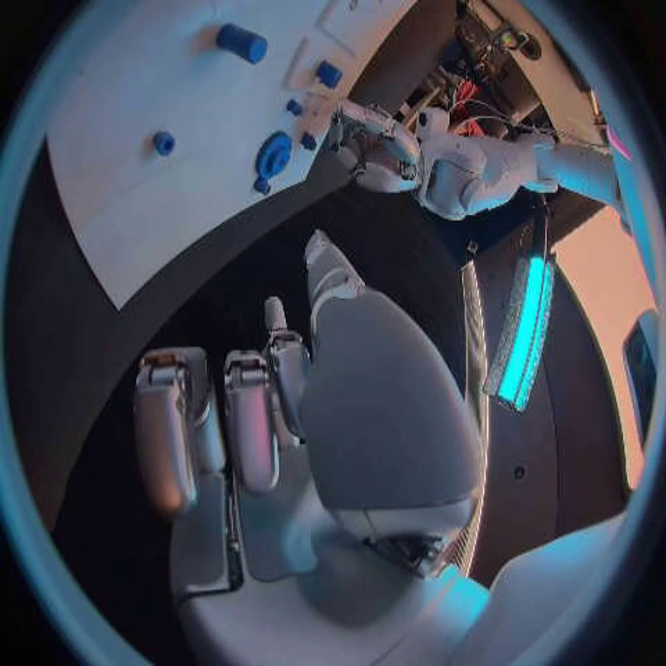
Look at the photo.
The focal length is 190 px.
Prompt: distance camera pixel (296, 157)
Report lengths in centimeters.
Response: 27.5 centimeters from the camera.

